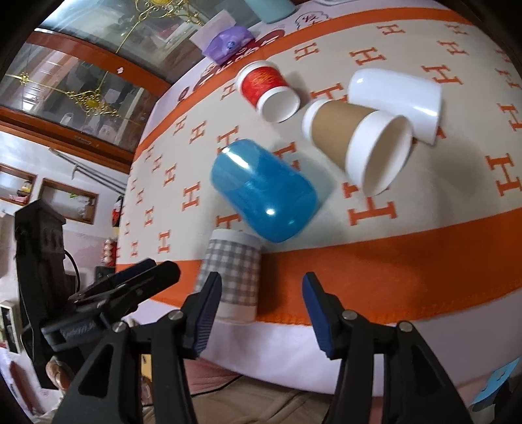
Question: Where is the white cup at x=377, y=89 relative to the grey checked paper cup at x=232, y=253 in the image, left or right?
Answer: right

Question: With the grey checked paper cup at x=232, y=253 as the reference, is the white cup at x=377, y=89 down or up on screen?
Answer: up

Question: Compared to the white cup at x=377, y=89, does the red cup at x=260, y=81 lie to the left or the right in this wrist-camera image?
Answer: left

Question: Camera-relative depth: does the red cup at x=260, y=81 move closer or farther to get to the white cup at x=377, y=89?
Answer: closer

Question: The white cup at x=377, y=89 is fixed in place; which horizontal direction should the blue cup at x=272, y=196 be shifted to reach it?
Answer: right

